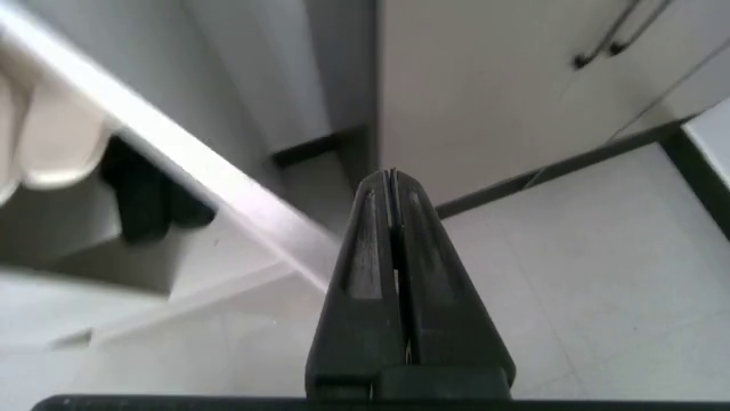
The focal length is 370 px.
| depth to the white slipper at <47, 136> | 360 mm |
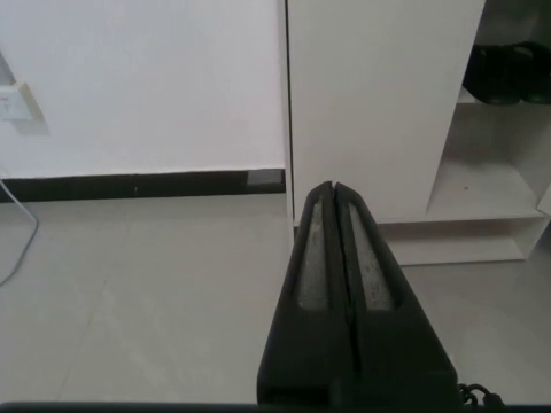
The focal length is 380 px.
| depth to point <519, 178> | 661 mm |
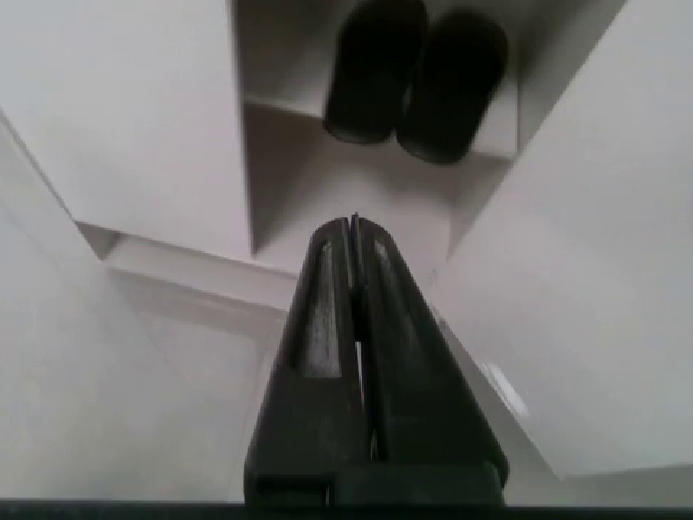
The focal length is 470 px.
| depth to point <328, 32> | 471 mm |
